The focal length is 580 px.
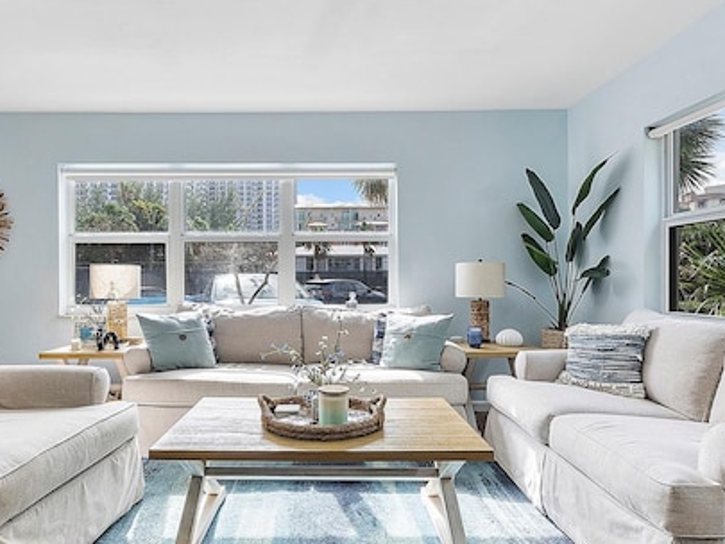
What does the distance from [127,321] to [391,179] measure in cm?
242

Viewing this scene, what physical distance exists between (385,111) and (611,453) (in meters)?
3.36

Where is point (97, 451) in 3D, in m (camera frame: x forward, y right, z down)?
(2.24, -1.08, 0.73)

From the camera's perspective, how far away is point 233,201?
4.83 metres

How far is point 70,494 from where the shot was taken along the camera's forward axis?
2.05m

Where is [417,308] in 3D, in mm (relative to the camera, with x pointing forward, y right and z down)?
(4332, 402, 276)

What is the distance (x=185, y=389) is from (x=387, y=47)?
7.74 feet

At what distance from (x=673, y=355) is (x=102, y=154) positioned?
4216 mm

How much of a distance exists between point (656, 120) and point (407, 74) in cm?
156

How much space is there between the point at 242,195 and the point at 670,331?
3281 millimetres

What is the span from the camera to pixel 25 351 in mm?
4500

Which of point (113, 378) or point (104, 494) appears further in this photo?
point (113, 378)

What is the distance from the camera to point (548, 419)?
2.65m

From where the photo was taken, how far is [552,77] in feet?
13.4

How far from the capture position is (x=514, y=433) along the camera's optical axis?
10.2 feet

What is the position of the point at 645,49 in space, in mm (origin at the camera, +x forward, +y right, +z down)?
(3672, 1697, -1345)

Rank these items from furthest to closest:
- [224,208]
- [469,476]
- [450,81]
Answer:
1. [224,208]
2. [450,81]
3. [469,476]

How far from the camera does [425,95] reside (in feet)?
14.3

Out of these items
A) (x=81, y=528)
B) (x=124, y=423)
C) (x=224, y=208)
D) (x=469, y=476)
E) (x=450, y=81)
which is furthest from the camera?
(x=224, y=208)

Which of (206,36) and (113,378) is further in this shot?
(113,378)

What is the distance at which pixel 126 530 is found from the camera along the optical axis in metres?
2.36

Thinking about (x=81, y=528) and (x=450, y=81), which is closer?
(x=81, y=528)

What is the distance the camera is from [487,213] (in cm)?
483
